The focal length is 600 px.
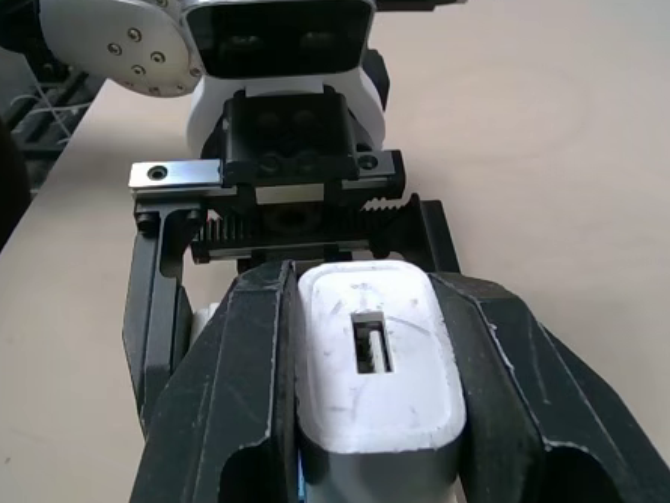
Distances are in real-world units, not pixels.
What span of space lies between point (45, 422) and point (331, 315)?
0.12 meters

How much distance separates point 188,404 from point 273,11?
90 mm

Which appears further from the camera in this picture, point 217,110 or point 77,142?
point 77,142

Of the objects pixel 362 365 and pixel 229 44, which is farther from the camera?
pixel 229 44

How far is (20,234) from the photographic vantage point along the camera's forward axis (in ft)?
0.77

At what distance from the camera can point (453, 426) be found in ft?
0.24

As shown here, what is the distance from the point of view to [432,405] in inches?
2.95

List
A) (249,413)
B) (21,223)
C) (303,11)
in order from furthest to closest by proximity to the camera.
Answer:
(21,223) → (303,11) → (249,413)

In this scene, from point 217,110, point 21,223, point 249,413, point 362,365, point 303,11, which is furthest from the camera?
point 21,223

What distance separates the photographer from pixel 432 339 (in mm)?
83

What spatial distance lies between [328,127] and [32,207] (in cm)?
15.2

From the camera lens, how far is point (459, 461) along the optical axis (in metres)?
0.08

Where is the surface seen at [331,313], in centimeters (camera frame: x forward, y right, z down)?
(8.6, 0.0, 0.9)

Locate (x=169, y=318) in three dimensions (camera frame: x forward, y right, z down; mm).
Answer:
(135, -38, 15)

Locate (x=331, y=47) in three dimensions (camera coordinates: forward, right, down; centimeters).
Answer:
(14.9, -0.1, -5.2)

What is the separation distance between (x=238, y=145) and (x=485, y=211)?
0.431ft

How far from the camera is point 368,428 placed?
0.237 ft

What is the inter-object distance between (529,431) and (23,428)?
14.7cm

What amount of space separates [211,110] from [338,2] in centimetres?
6.4

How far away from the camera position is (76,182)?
10.45 inches

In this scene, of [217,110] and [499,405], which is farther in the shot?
[217,110]

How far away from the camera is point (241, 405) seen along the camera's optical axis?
0.06 metres

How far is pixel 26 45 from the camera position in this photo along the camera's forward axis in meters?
0.23
